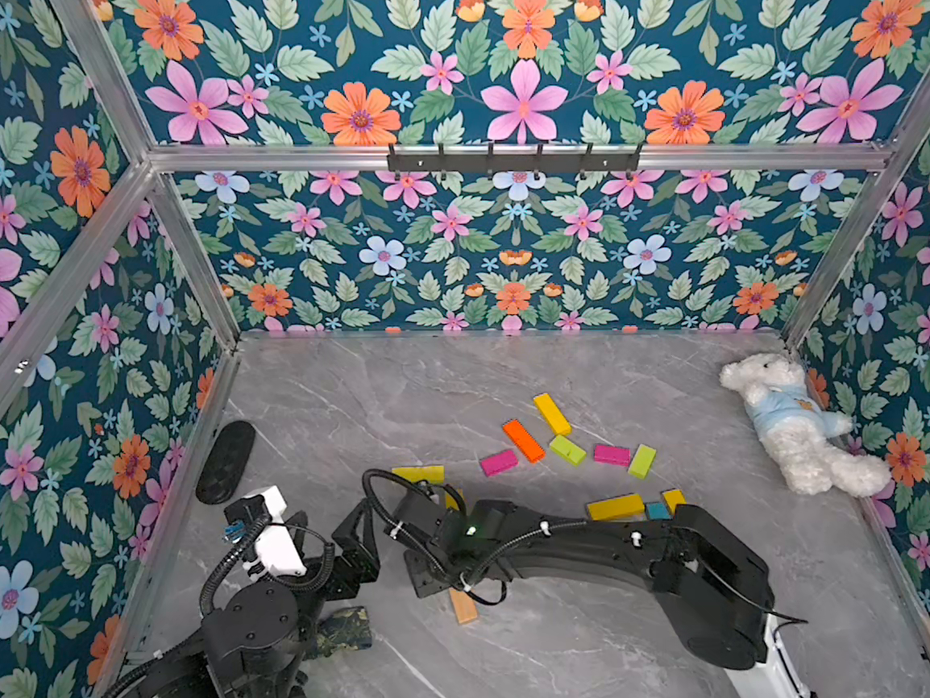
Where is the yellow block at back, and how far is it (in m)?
(550, 410), 1.095 m
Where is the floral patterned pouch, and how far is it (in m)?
(354, 629), 0.834 m
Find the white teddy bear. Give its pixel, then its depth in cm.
(781, 402), 99.2 cm
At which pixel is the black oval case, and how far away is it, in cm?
(228, 457), 100.8 cm
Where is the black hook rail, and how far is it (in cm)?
(540, 161), 93.5 cm
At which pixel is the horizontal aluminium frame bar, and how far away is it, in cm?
(157, 157), 94.7 cm
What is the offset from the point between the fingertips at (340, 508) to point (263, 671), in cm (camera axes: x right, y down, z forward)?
-1.9, 9.7, -18.7
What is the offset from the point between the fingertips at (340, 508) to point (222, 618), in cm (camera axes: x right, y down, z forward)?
-4.5, 4.5, -20.6
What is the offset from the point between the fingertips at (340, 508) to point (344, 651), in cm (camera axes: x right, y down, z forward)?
-3.1, 23.2, 15.3
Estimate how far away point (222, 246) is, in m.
1.10
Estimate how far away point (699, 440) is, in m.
1.07
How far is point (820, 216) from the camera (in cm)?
105.3
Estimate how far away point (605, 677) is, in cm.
81.0
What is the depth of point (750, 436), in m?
1.04
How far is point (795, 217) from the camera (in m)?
1.05
